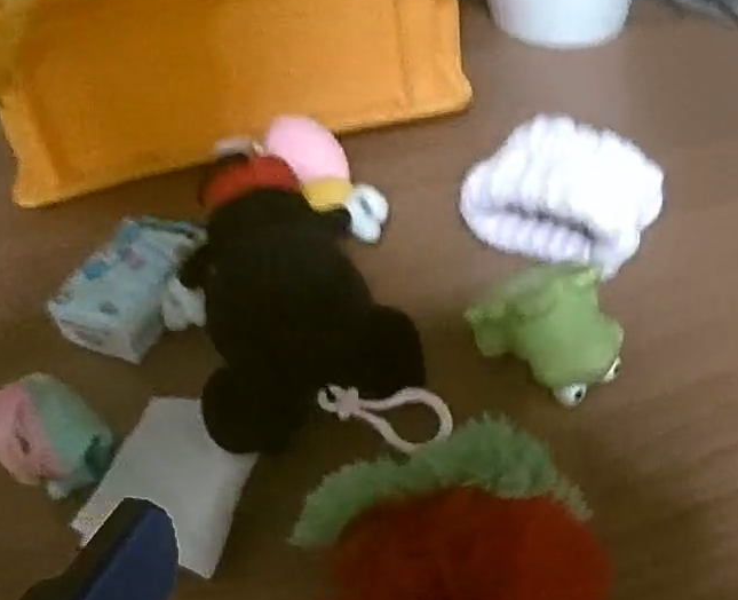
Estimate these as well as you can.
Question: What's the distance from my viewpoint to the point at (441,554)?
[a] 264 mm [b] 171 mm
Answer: [b]

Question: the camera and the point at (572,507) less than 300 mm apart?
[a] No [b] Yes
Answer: [b]

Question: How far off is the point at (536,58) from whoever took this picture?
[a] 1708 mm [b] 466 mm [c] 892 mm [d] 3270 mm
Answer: [b]

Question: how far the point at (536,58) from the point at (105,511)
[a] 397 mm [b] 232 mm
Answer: [a]

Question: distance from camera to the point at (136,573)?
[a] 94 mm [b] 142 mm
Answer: [a]

